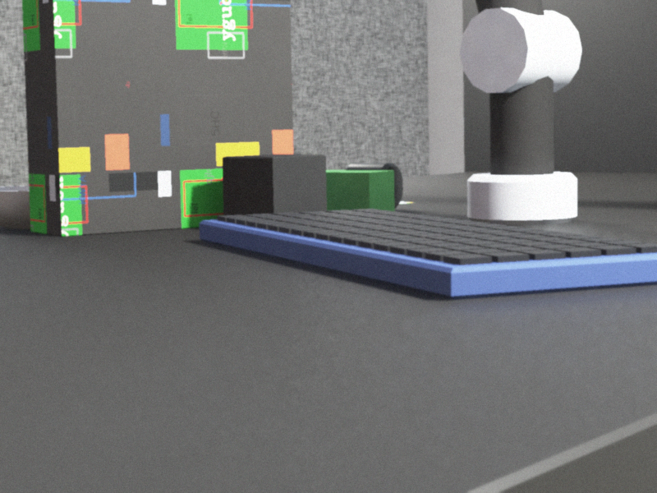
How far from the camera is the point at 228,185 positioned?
1.057m

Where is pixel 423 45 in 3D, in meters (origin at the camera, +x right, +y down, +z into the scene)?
(0.330, -0.699, 5.116)

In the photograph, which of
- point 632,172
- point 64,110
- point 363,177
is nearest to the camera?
point 64,110

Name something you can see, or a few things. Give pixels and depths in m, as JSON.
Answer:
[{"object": "block", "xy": [273, 184], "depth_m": 1.025}]

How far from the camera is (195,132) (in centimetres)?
108.0

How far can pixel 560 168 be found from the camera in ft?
6.331

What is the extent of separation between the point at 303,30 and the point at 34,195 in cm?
382.0

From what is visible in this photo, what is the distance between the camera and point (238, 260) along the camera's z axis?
837 mm

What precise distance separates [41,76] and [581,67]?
101.7 centimetres

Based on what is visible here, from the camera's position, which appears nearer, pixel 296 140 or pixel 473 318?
pixel 473 318

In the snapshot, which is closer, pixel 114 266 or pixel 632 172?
pixel 114 266

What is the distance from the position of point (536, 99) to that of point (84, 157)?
1.067 ft

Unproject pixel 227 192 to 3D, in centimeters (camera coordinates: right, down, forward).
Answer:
(-7.2, -3.9, 105.8)

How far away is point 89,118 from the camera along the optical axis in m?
1.033

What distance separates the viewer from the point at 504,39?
1.044 metres

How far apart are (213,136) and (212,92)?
3.3 cm

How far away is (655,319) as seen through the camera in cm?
57.0

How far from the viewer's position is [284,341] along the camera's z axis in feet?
1.746
